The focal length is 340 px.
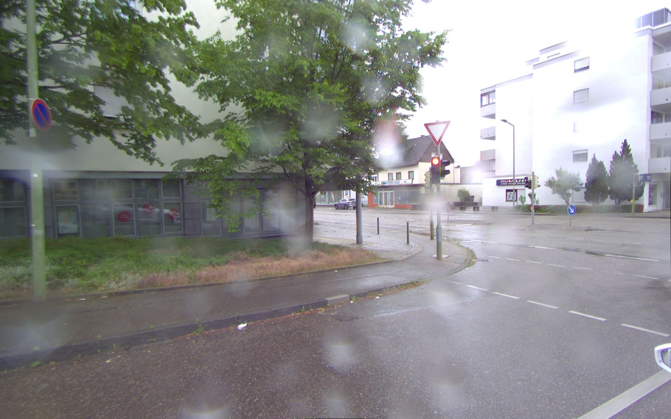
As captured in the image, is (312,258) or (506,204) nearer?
(312,258)

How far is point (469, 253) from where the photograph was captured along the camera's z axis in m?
12.0

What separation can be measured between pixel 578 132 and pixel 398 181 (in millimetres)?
22702

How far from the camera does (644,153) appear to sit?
29483 millimetres

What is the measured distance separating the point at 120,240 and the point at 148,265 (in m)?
3.38

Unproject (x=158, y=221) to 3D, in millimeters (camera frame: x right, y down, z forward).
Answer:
(-5748, 306, 11001)

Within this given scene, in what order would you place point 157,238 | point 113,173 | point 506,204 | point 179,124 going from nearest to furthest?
1. point 179,124
2. point 157,238
3. point 113,173
4. point 506,204

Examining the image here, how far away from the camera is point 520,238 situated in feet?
52.4

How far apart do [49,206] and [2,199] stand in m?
0.97

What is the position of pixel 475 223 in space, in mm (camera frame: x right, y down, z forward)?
(9286, 755, 23289)

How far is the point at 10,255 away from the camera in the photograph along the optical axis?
6.35 m

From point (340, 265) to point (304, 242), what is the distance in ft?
6.54

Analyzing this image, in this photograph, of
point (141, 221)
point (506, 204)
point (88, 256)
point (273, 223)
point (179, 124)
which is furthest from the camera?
point (506, 204)

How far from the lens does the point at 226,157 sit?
791 centimetres

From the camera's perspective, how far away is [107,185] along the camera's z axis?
1016cm

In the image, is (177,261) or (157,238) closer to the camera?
(177,261)

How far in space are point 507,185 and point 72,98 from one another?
1604 inches

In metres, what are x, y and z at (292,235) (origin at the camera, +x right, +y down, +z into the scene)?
(-1.79, 0.89, 13.50)

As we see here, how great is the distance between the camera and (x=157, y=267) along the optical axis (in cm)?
607

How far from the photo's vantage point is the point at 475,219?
2530 cm

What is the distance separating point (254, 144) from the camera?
820cm

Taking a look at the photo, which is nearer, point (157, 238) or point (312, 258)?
point (312, 258)

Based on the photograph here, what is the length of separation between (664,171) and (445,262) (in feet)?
112
